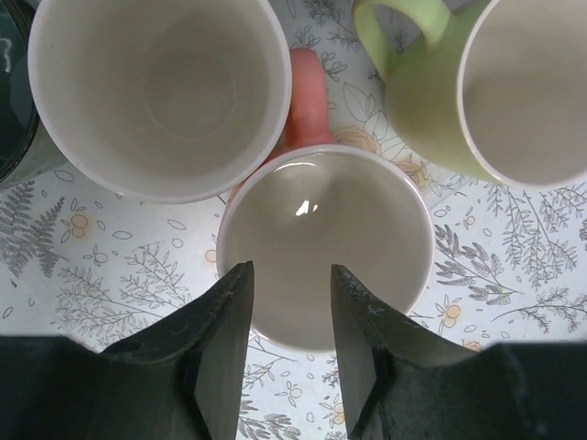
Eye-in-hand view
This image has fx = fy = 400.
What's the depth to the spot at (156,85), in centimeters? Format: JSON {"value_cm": 21.4}
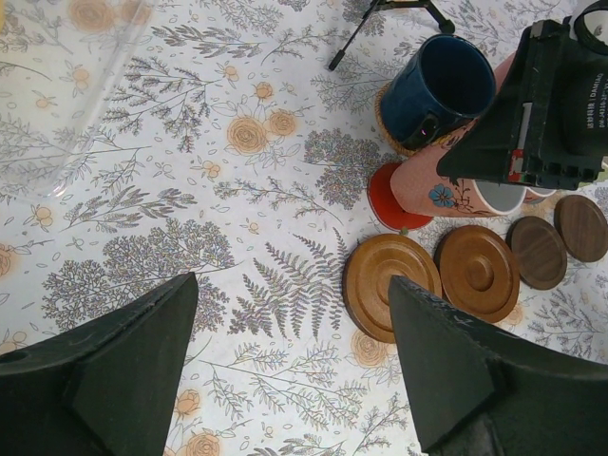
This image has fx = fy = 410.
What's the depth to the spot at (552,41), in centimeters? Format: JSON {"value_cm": 23.8}
